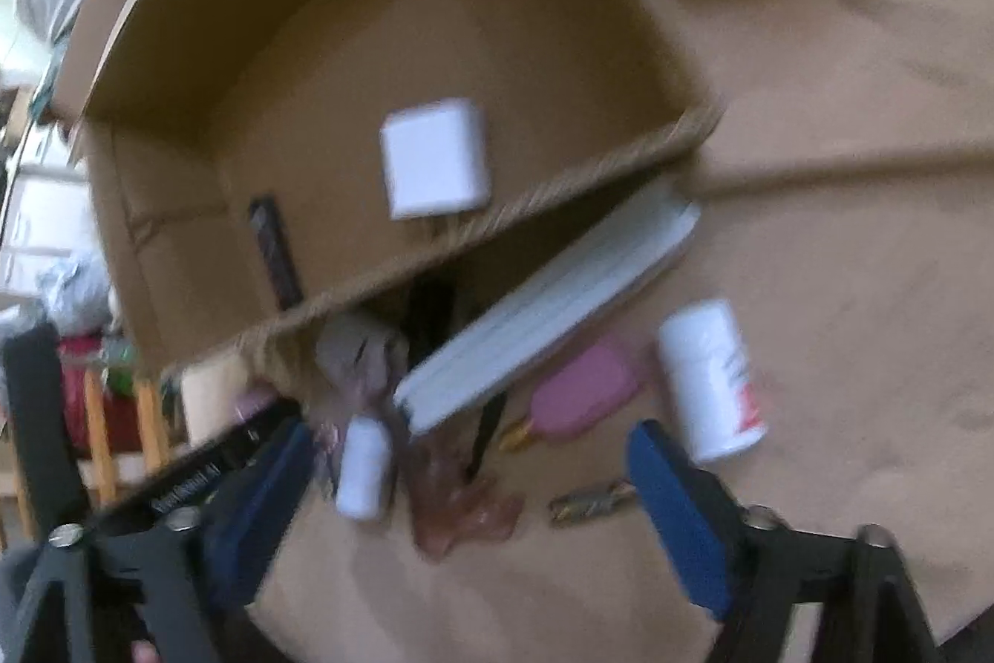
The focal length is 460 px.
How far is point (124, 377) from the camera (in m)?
1.429
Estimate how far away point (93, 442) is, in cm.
95.2
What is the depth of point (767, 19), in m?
0.126
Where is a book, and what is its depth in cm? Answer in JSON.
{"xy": [551, 312], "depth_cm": 13.7}
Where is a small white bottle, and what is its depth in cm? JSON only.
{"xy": [365, 468], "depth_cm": 20.0}
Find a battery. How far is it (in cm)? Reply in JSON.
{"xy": [588, 505], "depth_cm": 16.2}
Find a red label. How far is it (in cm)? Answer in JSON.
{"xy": [752, 405], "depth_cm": 11.5}
